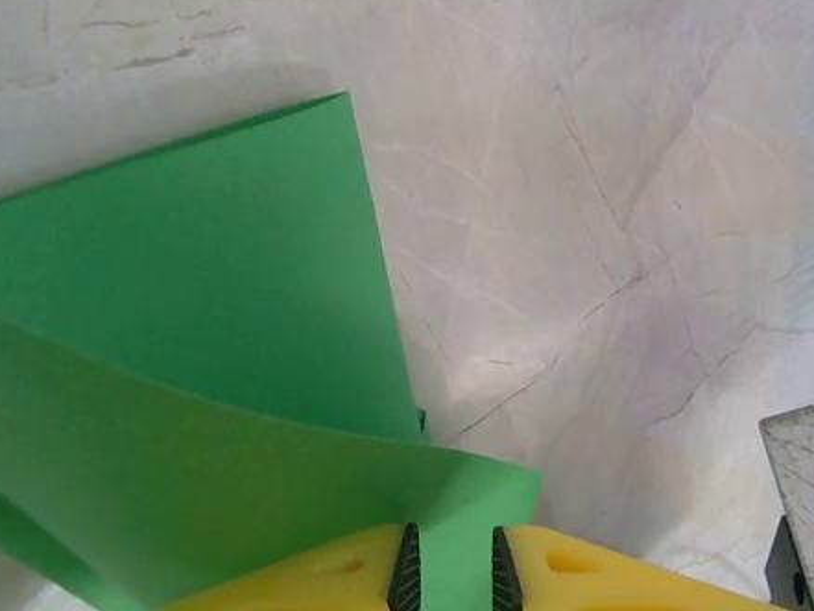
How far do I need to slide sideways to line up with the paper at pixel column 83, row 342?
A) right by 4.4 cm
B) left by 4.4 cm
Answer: B
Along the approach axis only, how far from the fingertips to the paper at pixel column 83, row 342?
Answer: 0.6 cm
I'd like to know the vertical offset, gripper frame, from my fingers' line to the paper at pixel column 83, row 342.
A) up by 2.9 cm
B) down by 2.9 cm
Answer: A
